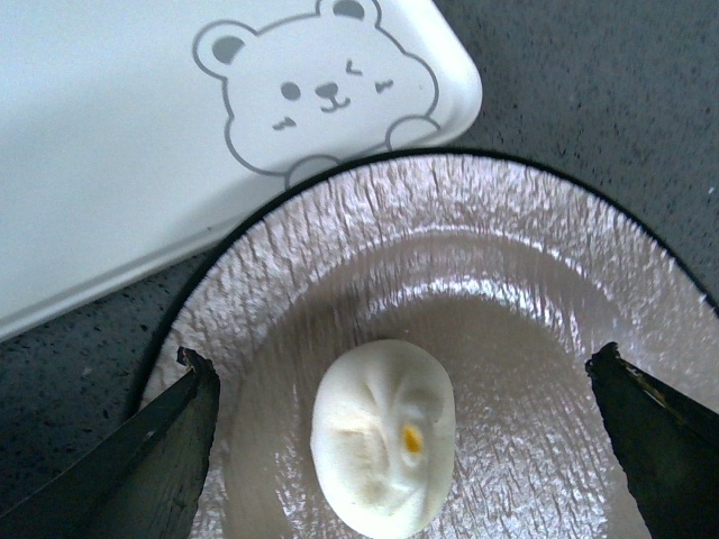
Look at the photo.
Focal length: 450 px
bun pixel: <383, 435>
